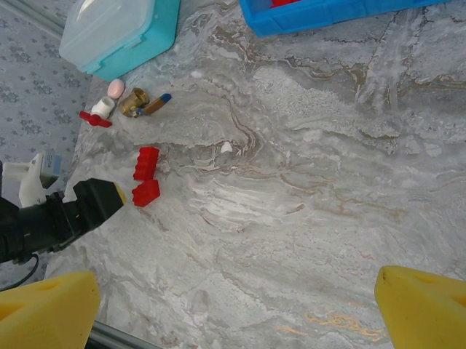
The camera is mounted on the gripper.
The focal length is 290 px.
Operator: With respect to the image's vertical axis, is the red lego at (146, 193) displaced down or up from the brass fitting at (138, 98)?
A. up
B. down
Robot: B
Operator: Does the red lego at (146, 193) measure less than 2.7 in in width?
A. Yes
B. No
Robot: A
